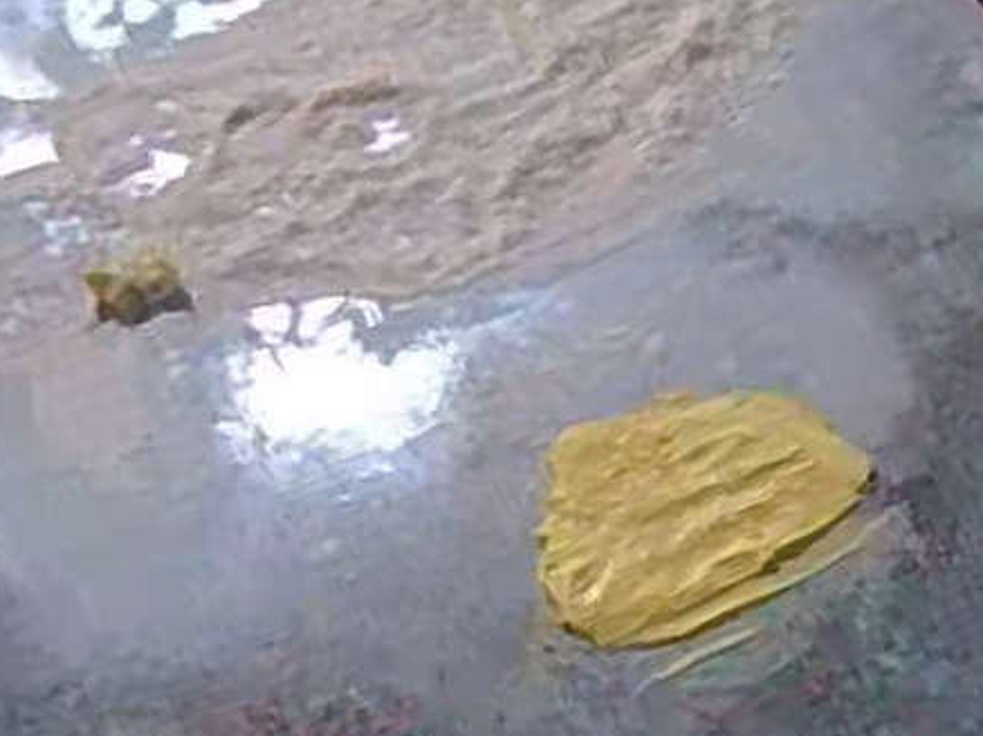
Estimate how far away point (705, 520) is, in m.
0.611
